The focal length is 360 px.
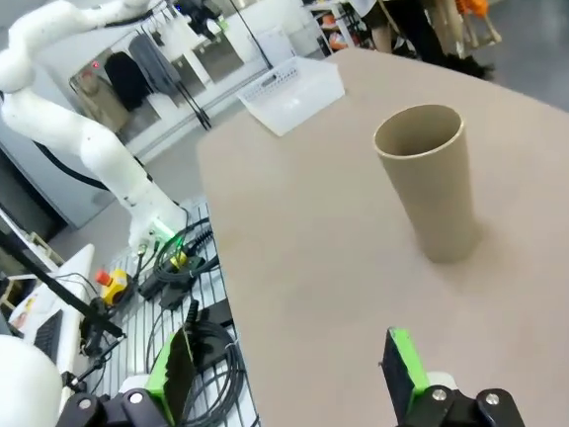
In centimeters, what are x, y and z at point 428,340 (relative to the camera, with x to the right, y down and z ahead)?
(14.2, 12.4, 31.8)

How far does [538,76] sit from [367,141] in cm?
213.7

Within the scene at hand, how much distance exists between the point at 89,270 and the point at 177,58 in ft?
10.040

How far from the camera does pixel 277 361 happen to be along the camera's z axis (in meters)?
0.386

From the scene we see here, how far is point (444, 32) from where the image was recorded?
207.0cm

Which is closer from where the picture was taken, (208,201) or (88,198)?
(208,201)

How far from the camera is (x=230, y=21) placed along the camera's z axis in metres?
3.457

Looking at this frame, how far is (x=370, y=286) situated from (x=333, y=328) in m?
0.066

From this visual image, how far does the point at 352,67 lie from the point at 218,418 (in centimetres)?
88.9

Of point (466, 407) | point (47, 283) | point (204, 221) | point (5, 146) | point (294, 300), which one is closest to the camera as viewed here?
point (466, 407)

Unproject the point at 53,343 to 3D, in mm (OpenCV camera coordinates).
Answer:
(-647, 356, 810)

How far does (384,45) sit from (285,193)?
2169 millimetres

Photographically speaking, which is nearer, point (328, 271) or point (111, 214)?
point (328, 271)

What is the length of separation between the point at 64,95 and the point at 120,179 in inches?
127.38

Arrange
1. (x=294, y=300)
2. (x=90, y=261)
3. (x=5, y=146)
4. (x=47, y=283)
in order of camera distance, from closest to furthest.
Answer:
(x=294, y=300) < (x=47, y=283) < (x=90, y=261) < (x=5, y=146)

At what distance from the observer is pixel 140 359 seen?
708mm

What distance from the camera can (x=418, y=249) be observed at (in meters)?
0.404

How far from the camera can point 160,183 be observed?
128.37 inches

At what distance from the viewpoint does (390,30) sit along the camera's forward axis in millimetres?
2156

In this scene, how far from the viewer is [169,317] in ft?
2.497

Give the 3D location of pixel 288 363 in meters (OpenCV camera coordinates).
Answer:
(0.005, 0.167, 0.377)

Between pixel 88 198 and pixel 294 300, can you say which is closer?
pixel 294 300

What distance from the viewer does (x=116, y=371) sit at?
28.20 inches
